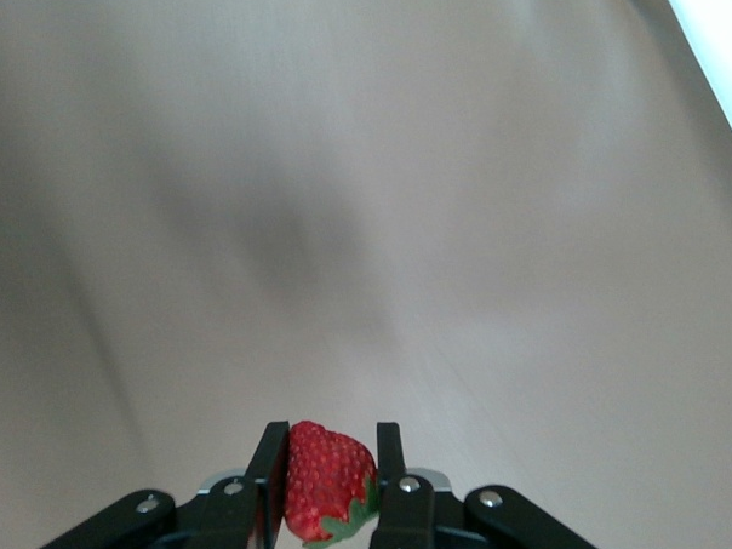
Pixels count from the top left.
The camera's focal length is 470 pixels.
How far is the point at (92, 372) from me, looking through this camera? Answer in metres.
Roughly 0.309 m.
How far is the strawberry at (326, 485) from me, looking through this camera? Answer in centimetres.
Roughly 13.2 cm.
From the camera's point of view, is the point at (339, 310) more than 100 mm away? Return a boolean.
True
